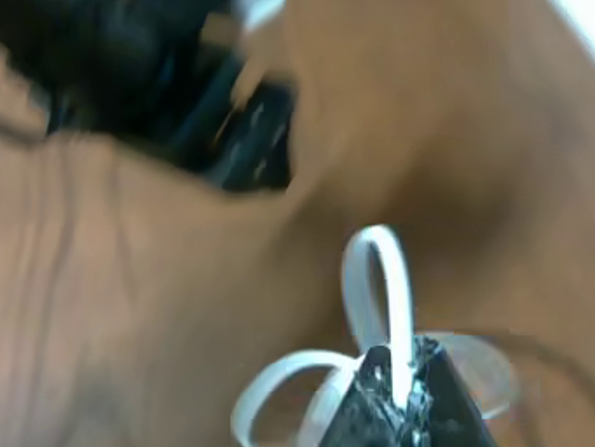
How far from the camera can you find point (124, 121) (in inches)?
10.70

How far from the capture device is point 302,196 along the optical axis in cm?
53.8

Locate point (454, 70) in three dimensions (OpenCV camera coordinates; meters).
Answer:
(0.178, -0.173, 0.617)

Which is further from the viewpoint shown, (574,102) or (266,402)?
(574,102)

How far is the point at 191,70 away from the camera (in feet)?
0.913

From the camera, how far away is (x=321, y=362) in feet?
1.464

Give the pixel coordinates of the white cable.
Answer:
(377, 276)

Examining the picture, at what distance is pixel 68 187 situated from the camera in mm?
571

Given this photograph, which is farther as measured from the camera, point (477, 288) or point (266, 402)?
point (477, 288)

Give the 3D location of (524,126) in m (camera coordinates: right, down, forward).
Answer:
(0.238, -0.102, 0.563)

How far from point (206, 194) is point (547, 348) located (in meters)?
0.331

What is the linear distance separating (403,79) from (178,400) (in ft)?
1.296

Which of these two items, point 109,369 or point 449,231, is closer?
point 109,369

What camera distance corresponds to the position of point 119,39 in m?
0.242

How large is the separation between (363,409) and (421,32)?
0.653m

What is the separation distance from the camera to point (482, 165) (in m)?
0.539

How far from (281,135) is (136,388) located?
0.841 feet

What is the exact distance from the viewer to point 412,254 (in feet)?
1.611
